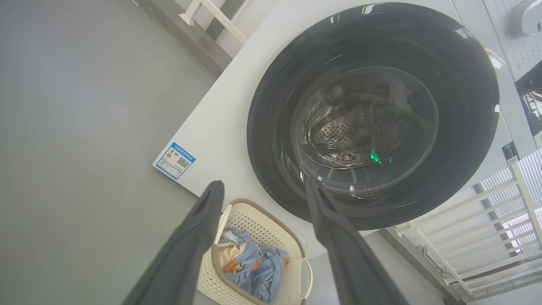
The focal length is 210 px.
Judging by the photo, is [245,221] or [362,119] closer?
[362,119]

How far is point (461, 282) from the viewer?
211.2 centimetres

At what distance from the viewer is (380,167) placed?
20.90 inches

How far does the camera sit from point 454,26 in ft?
0.994

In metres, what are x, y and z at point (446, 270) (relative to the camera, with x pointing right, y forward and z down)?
(1.826, 2.084, 1.110)

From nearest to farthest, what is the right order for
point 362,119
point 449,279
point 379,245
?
point 362,119 → point 379,245 → point 449,279

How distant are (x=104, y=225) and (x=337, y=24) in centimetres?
59.4

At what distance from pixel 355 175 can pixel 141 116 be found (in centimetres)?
68.4

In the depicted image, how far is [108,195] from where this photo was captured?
0.472 metres

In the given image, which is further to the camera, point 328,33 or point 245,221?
point 245,221

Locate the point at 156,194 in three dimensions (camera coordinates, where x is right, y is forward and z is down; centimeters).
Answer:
(-31.0, 55.8, 8.3)

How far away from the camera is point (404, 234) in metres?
1.901

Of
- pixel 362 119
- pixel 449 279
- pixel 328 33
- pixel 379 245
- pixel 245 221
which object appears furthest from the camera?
pixel 449 279

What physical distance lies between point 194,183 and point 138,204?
0.146 m

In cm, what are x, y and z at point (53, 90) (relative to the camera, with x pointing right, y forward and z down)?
(-56.5, 50.8, -19.2)

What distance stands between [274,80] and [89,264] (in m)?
0.495

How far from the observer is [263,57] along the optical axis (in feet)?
1.271

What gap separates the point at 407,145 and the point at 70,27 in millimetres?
1103

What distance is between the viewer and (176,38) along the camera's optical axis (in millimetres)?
1152

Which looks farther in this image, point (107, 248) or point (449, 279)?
point (449, 279)

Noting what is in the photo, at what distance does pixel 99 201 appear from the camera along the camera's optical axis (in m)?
0.453

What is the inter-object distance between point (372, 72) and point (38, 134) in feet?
2.354

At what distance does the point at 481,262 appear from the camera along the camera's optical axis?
1.961 meters
